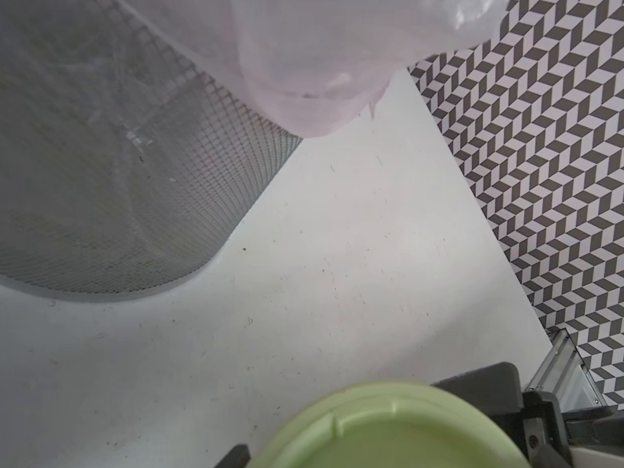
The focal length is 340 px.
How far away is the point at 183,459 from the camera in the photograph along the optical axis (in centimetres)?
23.4

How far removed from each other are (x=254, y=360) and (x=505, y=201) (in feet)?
1.824

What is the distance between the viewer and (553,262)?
56.0 centimetres

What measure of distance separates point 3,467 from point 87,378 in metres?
0.050

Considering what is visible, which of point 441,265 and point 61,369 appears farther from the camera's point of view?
point 441,265

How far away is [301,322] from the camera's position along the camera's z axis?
12.74 inches

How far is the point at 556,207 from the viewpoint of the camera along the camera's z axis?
54.1 cm

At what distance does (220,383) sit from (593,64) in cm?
65.0

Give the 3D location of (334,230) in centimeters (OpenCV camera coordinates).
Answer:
(3.0, -0.2, 39.9)

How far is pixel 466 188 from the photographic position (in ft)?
2.075

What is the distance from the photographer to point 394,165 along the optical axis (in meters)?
0.529

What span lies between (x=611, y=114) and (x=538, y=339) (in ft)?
1.181

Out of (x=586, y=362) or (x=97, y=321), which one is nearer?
(x=97, y=321)

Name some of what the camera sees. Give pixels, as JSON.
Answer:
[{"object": "grey mesh bin", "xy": [47, 154]}]

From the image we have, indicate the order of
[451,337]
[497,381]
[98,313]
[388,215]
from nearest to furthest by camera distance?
[497,381] < [98,313] < [451,337] < [388,215]

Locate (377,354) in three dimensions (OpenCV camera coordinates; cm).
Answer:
(7.2, 12.2, 34.7)

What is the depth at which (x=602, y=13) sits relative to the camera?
1.504ft

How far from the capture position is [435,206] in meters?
0.537
